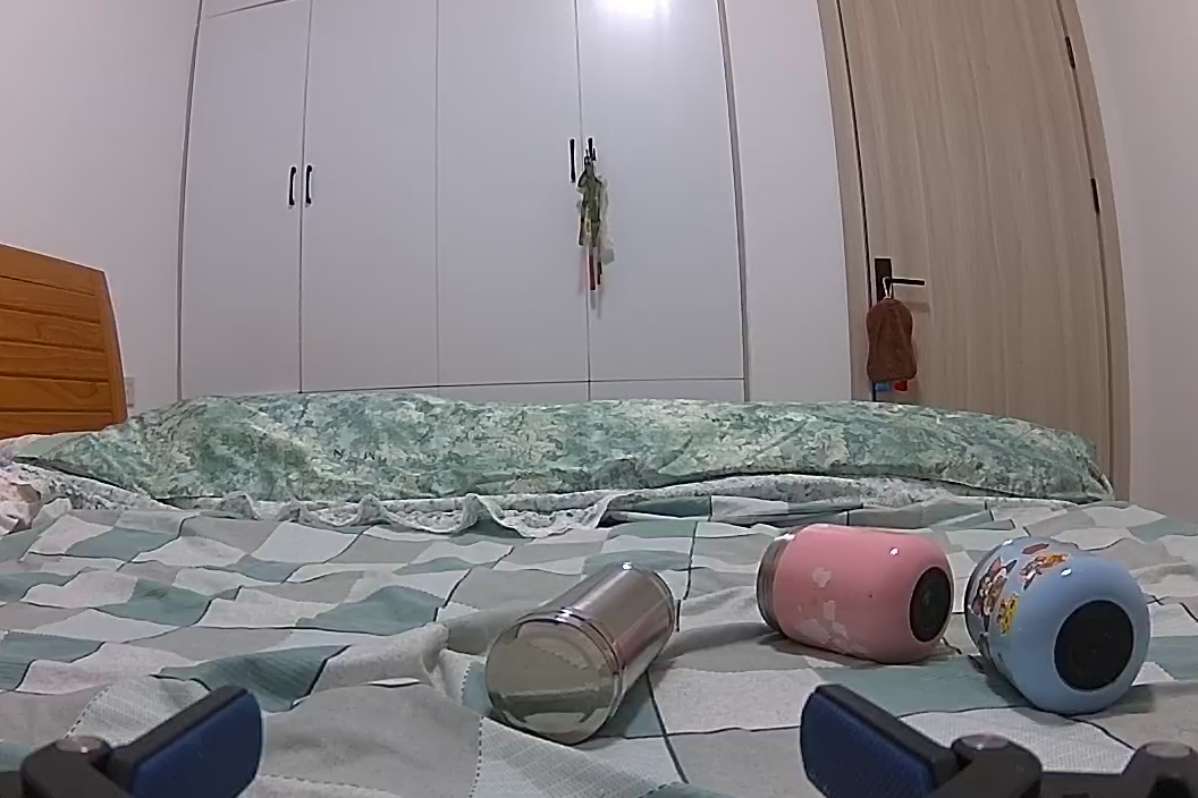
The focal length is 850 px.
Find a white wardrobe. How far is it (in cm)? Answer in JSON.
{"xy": [458, 125], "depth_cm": 239.1}
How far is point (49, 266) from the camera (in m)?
1.822
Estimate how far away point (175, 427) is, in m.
1.401
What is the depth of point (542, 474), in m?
1.199
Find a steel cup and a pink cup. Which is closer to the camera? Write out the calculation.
Steel cup: pixel (581, 665), depth ≈ 38.3 cm
Pink cup: pixel (858, 592), depth ≈ 48.6 cm
Compare the depths: 38.3 < 48.6
Answer: steel cup
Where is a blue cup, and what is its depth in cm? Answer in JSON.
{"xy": [1057, 622], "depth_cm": 34.9}
